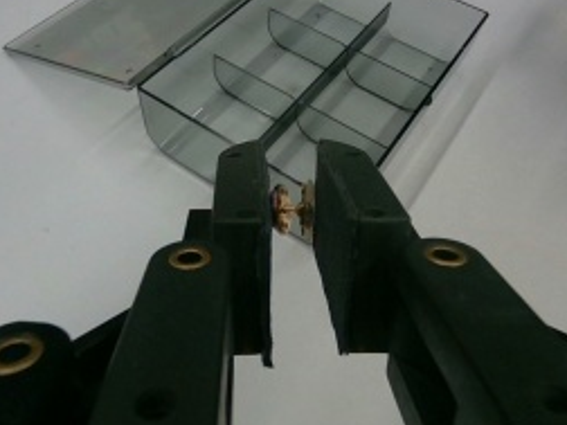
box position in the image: (320, 50)
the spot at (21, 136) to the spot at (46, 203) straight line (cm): 5.3
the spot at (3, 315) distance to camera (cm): 22.1
